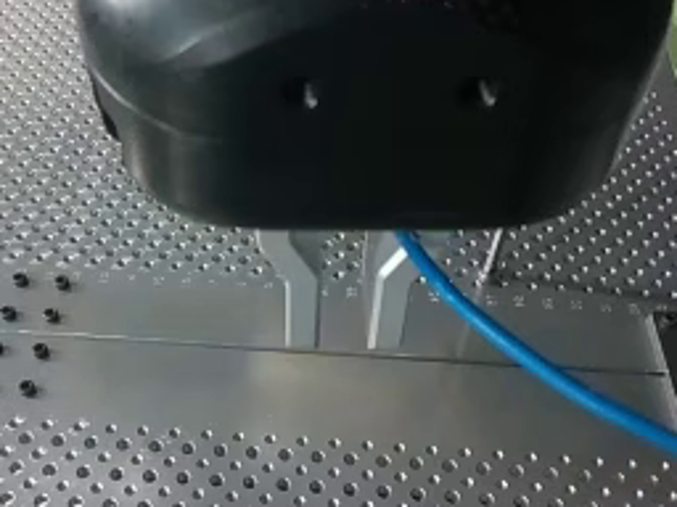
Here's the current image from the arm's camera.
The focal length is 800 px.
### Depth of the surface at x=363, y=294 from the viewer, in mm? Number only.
578

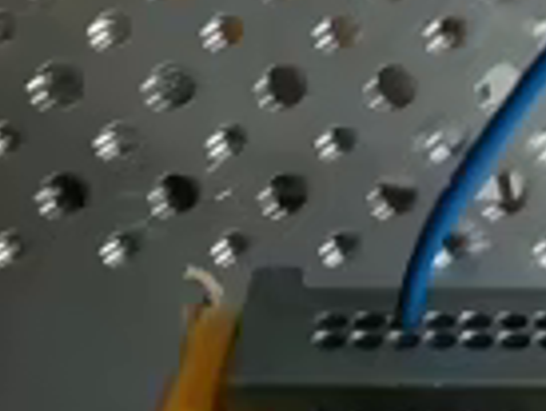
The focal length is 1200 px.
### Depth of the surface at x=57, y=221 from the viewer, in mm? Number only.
224

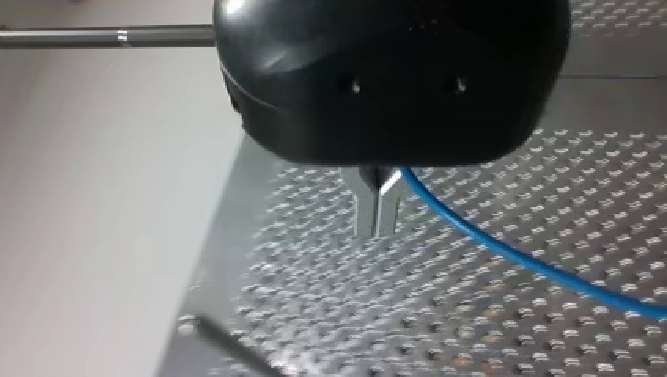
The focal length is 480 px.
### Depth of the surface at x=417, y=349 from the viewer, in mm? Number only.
350

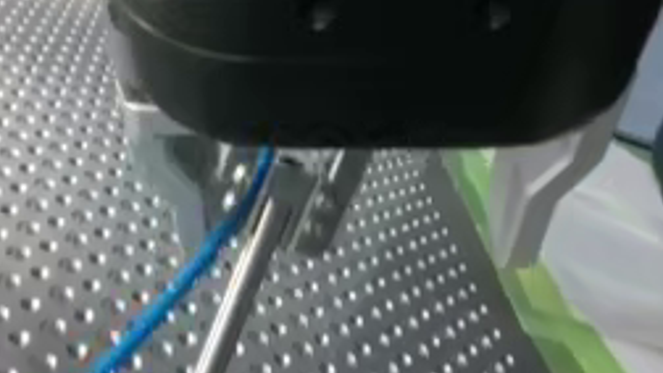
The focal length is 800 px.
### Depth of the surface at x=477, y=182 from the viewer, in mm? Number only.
598

